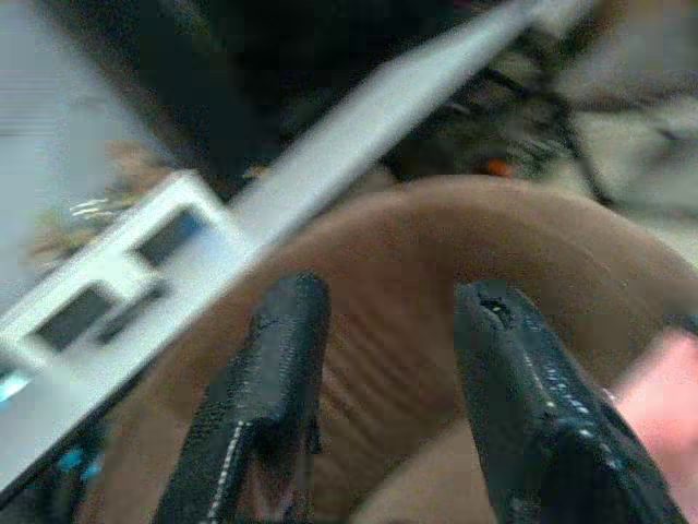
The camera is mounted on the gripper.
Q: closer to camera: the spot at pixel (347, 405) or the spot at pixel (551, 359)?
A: the spot at pixel (551, 359)
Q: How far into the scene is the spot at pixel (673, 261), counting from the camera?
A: roughly 46.9 cm
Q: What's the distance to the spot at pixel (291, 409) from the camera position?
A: roughly 6.2 cm
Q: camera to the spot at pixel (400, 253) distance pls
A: roughly 64.5 cm
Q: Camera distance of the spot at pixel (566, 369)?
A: roughly 6.5 cm
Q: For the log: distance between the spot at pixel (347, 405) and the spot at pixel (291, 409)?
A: roughly 63.3 cm
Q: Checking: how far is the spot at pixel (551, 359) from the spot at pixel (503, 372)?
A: roughly 0.8 cm
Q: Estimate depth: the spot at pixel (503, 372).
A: roughly 7.1 cm
